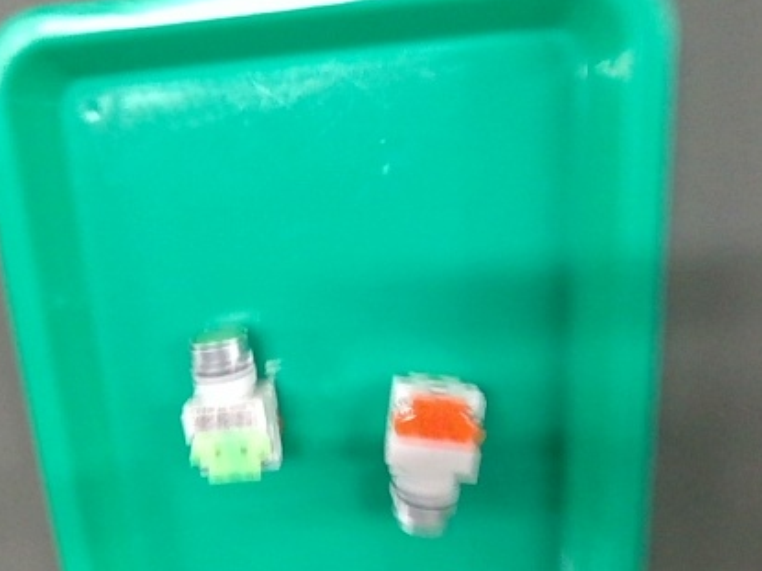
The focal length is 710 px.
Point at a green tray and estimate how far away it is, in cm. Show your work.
Position in the image: (393, 166)
Endpoints: (28, 395), (660, 315)
Span in the image = √((660 - 28)² + (395 - 315)²) = 637 px
Actual span ≈ 26.7 cm
Distance = focal length · actual span / span in the image = 710 · 26.7 / 637 = 29.8 cm
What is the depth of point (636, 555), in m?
0.300
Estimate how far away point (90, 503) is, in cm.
34.5
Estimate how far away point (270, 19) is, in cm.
27.1
